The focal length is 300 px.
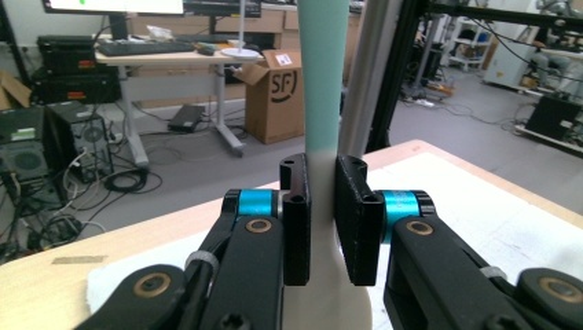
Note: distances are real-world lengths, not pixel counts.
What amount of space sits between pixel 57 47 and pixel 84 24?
1.079ft

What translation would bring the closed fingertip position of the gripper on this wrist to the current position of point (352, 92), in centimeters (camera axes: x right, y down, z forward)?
(2.7, -5.1, 6.7)

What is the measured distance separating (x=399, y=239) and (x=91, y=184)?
1.801m

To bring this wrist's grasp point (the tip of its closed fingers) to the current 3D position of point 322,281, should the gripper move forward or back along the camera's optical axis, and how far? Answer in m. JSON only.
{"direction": "back", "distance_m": 0.018}

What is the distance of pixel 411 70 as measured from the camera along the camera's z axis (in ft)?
12.248

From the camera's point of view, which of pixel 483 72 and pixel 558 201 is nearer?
pixel 558 201

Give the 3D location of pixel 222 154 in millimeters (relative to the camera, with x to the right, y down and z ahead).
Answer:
(-459, -68, 1969)

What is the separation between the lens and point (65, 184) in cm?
137.4

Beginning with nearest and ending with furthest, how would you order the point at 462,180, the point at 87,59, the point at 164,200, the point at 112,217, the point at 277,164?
the point at 462,180, the point at 112,217, the point at 164,200, the point at 277,164, the point at 87,59

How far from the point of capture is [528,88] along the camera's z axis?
4.473 m

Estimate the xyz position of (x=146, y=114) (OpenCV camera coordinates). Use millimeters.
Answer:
(-1164, -403, 2381)

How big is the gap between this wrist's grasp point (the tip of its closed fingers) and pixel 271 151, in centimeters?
197.6

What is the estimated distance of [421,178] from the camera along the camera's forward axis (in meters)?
0.702

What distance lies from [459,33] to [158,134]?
5.639m

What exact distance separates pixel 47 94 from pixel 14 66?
0.252 meters

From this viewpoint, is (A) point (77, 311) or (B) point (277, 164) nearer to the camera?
(A) point (77, 311)

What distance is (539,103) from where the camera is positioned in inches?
107.72

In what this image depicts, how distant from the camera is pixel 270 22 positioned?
2734 mm

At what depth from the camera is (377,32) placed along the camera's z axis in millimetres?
161

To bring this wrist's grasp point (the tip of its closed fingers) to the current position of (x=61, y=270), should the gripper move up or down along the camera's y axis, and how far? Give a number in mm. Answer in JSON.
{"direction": "down", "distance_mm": 131}

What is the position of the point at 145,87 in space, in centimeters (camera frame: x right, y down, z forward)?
(-90.6, -48.0, 183.4)

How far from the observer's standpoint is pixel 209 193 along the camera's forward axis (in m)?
1.608

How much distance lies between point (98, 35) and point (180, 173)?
803 millimetres

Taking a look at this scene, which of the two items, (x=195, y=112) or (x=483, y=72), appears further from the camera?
(x=483, y=72)

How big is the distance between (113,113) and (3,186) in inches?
48.89

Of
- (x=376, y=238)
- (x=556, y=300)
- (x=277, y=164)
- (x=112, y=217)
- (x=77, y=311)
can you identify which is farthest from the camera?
(x=277, y=164)

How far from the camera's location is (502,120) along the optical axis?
130.95 inches
